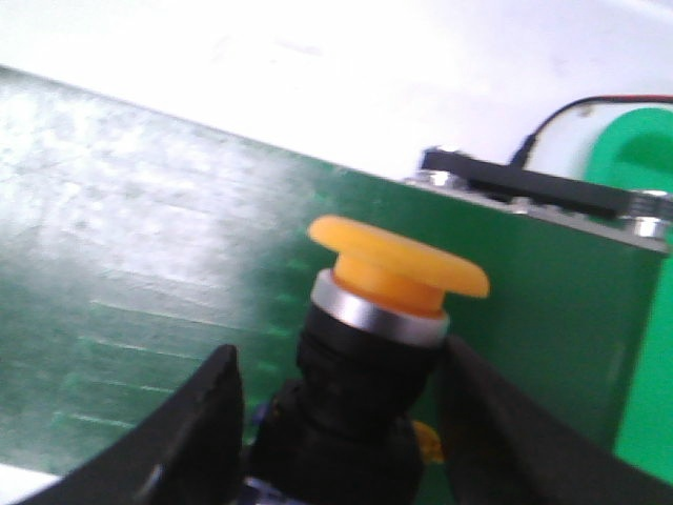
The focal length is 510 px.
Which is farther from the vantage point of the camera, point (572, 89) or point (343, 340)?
point (572, 89)

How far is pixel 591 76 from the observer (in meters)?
0.307

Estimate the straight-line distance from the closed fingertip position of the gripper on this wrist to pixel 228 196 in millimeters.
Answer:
68

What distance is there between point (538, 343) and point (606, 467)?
10.3 centimetres

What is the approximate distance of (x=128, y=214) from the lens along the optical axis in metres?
0.149

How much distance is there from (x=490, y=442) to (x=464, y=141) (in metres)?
0.231

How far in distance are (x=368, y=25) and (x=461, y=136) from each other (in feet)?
0.265

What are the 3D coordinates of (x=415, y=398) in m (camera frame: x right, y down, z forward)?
(0.015, 0.031, 0.103)

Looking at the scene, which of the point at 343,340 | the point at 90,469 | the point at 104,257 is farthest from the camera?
the point at 104,257

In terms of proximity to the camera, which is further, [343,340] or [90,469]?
[343,340]

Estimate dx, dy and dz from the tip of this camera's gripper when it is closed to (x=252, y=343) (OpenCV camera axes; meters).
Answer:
(-0.027, -0.001, 0.038)

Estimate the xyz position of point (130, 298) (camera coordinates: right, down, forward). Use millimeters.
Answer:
(-61, 16, 150)

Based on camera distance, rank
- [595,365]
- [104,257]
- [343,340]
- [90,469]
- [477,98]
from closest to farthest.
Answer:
[90,469] < [343,340] < [104,257] < [595,365] < [477,98]

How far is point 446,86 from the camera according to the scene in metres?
0.294

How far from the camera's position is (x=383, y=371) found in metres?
0.097

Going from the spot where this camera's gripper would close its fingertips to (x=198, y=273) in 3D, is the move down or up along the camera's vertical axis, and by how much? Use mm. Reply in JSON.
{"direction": "up", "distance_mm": 23}

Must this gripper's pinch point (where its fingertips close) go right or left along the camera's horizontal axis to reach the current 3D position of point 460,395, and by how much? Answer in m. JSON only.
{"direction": "right", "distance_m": 0.022}

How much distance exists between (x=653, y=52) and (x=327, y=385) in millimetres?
321

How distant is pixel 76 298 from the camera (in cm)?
14.8

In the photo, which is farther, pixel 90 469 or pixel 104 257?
pixel 104 257

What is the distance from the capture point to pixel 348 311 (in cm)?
9.7

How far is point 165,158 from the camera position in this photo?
0.152 meters

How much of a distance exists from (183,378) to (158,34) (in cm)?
19.7

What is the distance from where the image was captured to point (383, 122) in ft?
0.941

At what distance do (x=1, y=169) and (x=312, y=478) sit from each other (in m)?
0.120

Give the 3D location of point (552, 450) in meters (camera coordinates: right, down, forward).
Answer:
(0.029, 0.029, 0.072)

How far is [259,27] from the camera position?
11.05 inches
